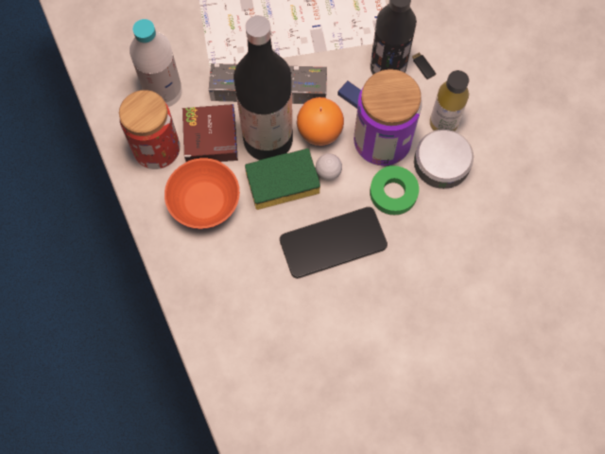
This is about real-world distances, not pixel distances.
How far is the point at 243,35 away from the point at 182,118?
0.186 meters

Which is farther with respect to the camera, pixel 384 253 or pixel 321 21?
pixel 321 21

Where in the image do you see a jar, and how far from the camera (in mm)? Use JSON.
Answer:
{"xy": [149, 130], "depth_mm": 1142}

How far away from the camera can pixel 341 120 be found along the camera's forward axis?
122.9 cm

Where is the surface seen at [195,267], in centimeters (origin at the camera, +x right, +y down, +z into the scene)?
(-15.4, 5.8, 120.3)

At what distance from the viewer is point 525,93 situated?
1299 mm

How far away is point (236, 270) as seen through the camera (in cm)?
120.1

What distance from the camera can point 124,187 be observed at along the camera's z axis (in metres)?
1.246

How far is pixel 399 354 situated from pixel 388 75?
0.385m

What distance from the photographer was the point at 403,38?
46.88 inches

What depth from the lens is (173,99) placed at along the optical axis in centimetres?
128.1

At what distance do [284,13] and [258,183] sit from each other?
314 millimetres

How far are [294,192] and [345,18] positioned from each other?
12.86 inches

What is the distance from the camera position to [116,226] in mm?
2121

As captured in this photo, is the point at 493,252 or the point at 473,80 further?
the point at 473,80

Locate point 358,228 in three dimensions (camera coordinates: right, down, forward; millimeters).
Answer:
(82, 2, 1214)

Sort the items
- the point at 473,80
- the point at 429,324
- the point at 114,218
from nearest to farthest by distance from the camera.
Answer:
the point at 429,324 → the point at 473,80 → the point at 114,218

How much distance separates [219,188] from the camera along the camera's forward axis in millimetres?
1240
